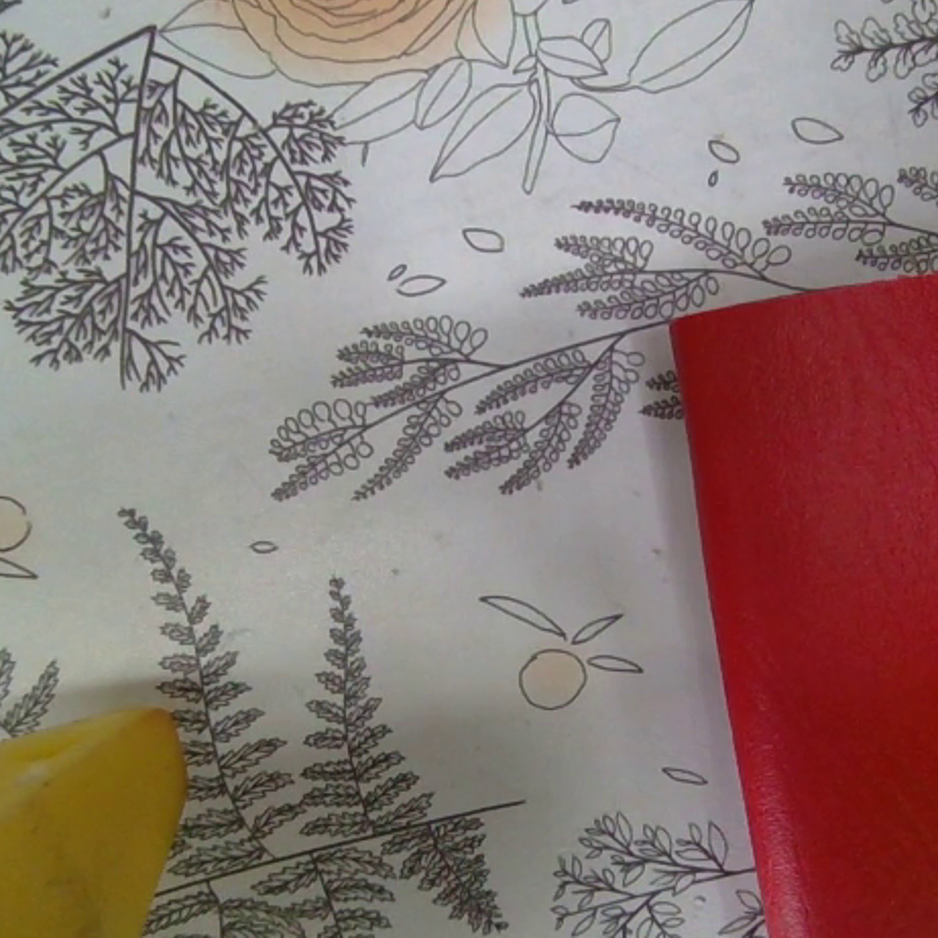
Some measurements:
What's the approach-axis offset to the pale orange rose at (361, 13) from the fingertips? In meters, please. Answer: The pale orange rose at (361, 13) is 0.051 m ahead.
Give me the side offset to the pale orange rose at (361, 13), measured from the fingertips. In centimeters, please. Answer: From here, 2.9 cm left.
